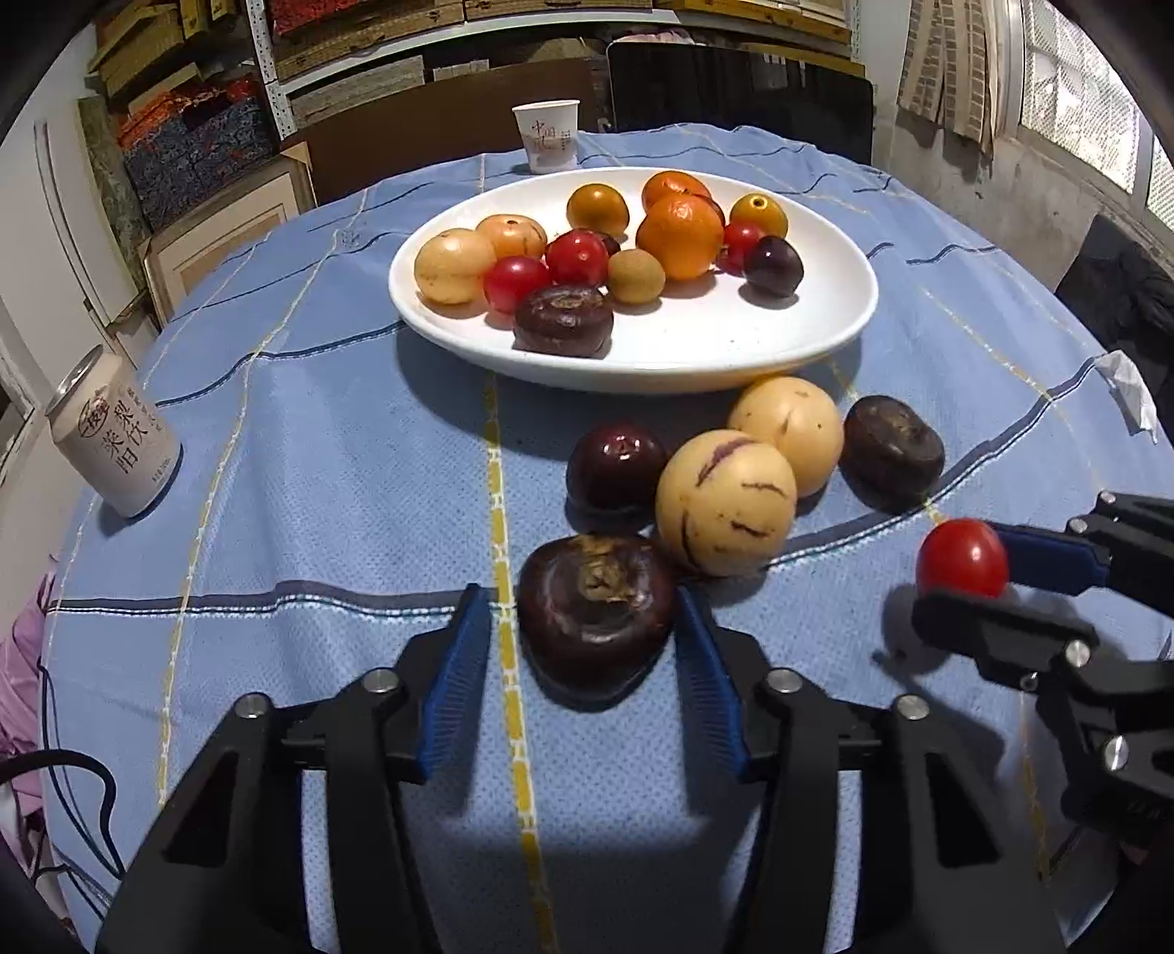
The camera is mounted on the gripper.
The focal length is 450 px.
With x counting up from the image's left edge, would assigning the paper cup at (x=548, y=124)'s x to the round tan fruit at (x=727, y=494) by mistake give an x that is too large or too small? Too small.
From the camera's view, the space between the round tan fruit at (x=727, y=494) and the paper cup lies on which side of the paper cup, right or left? Right.
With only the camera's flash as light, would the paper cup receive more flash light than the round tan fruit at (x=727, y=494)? No.
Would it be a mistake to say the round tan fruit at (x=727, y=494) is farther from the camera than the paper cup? Yes.
